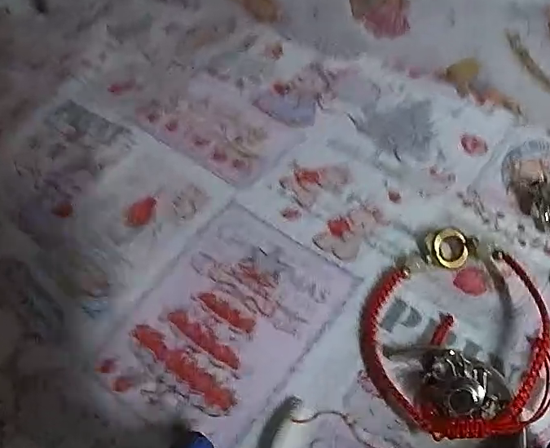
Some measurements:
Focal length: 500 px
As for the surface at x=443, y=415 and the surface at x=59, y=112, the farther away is the surface at x=59, y=112.
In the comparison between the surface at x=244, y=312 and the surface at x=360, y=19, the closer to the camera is the surface at x=244, y=312.
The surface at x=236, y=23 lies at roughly 25 centimeters from the camera.
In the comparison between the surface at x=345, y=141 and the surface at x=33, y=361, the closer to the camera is the surface at x=33, y=361.
